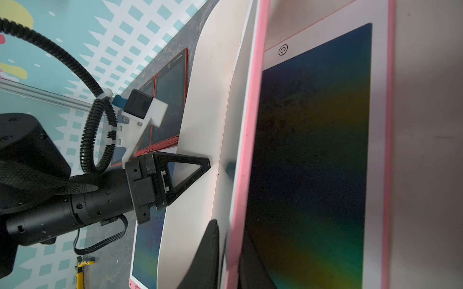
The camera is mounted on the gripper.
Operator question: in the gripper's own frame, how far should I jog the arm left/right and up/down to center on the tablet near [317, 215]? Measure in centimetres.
right by 9.1 cm, down by 5.0 cm

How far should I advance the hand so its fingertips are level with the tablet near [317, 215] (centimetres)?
5.4 cm

